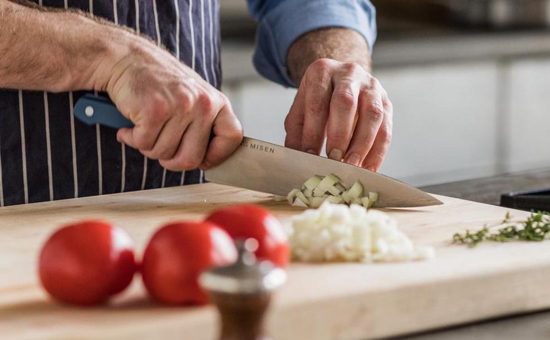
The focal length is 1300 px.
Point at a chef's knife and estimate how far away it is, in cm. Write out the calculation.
Pixel: (274, 164)
Edges: (77, 114), (441, 203)
Span in pixels = √((441 − 77)² + (203 − 114)²) = 375 px
True span ≈ 33.0 cm
Depth = focal length × true span ÷ span in pixels = 1300 × 33.0 ÷ 375 = 114.4 cm
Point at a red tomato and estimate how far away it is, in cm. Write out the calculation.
Pixel: (86, 262)
Edges: (39, 275), (132, 251)
Span in pixels = √((132 − 39)² + (275 − 251)²) = 96 px
True span ≈ 6.1 cm
Depth = focal length × true span ÷ span in pixels = 1300 × 6.1 ÷ 96 = 82.6 cm
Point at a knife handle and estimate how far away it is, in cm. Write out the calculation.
Pixel: (102, 112)
Edges: (74, 106), (211, 140)
Span in pixels = √((211 − 74)² + (140 − 106)²) = 141 px
True span ≈ 12.4 cm
Depth = focal length × true span ÷ span in pixels = 1300 × 12.4 ÷ 141 = 114.3 cm
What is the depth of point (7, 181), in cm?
119.4
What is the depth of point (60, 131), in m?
1.195
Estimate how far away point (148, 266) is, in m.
0.833
